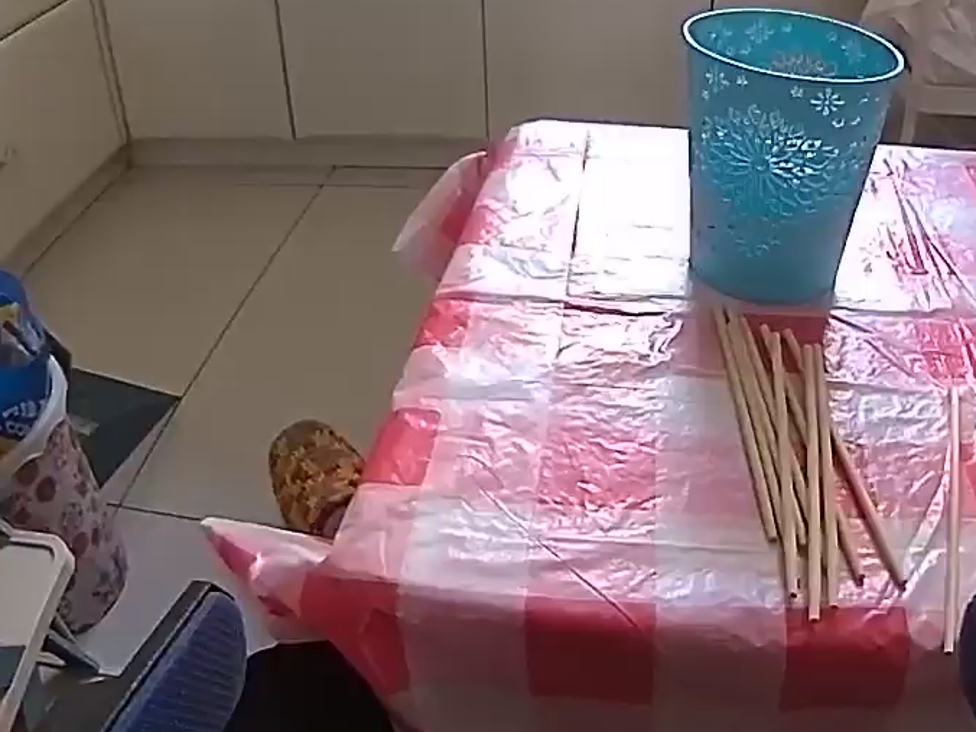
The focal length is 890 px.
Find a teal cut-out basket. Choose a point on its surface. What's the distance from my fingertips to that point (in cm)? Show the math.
Where the fingertips would meet: at (594, 573), depth ~ 13.1 cm
Teal cut-out basket: at (791, 96), depth ~ 46.0 cm
Forward = object depth - fingertip depth = 46.0 - 13.1 = 32.9 cm
Right of the fingertips ~ 10.6 cm
Down from the fingertips ~ -16.7 cm
Total distance = sqrt(forward**2 + right**2 + down**2) = sqrt(32.9**2 + 10.6**2 + (-16.7)**2) = 38.4 cm
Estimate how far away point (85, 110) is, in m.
1.400
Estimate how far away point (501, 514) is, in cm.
40.3
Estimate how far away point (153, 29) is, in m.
1.413
